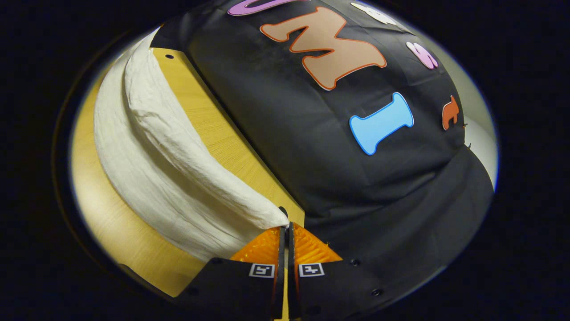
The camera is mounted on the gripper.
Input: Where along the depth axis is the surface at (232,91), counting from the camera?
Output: Approximately 38.5 centimeters.
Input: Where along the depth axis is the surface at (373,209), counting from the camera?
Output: Approximately 60.4 centimeters.
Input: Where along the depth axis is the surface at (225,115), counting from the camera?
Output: Approximately 47.3 centimeters.
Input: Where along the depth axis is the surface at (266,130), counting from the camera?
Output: Approximately 44.3 centimeters.
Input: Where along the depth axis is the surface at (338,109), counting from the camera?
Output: Approximately 37.5 centimeters.
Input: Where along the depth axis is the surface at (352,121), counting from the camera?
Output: Approximately 38.8 centimeters.
